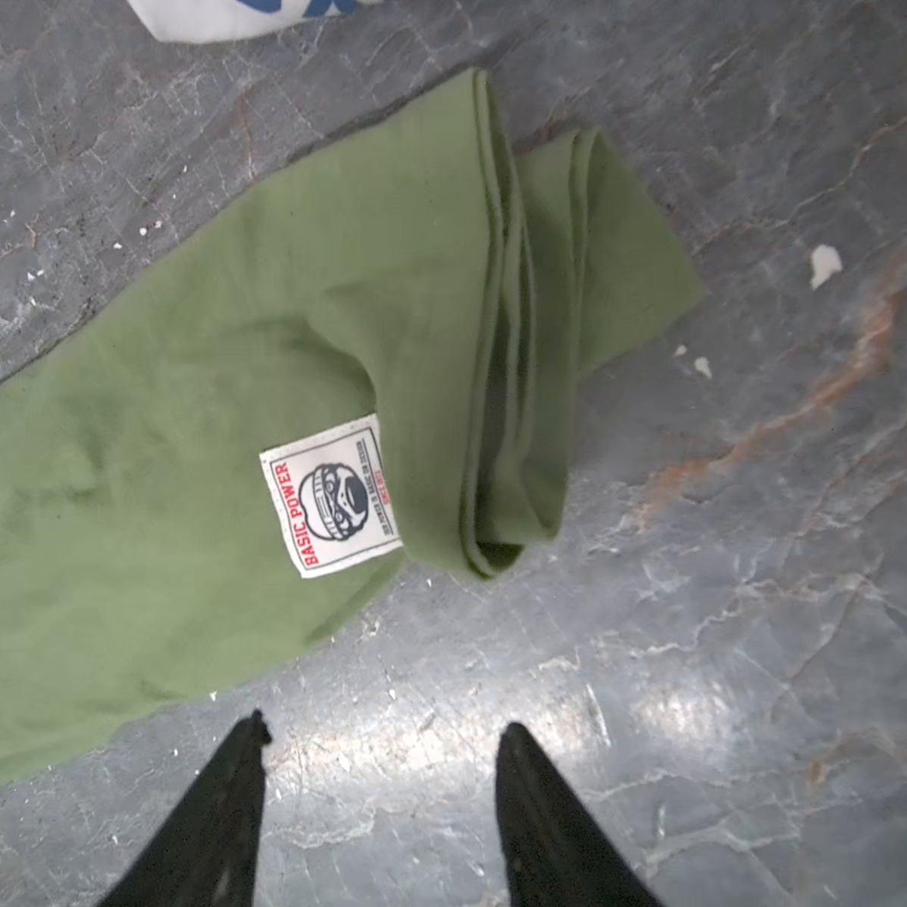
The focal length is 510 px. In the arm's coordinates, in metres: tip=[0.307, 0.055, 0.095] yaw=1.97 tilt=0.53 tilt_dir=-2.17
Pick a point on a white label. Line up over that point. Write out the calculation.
White label: at (335, 499)
Where the gripper would land: (451, 602)
Gap right in the image ≈ -0.029 m
Gap up in the image ≈ 0.036 m
Image right, in the arm's axes = (cos(yaw), sin(yaw)) = (cos(1.97), sin(1.97)) = (-0.389, 0.921)
Image up, in the arm's axes = (-sin(yaw), cos(yaw)) = (-0.921, -0.389)
Move = gap right × image right + gap up × image up = -0.029 × (-0.389, 0.921) + 0.036 × (-0.921, -0.389) = (-0.022, -0.041) m
Target = tip + move = (0.307, 0.055) + (-0.022, -0.041) = (0.285, 0.014) m
Length of the move = √((-0.022)² + (-0.041)²) = 0.047 m
Lined up before moving (within 0.02 m)? 0.047 ≥ 0.02, so no
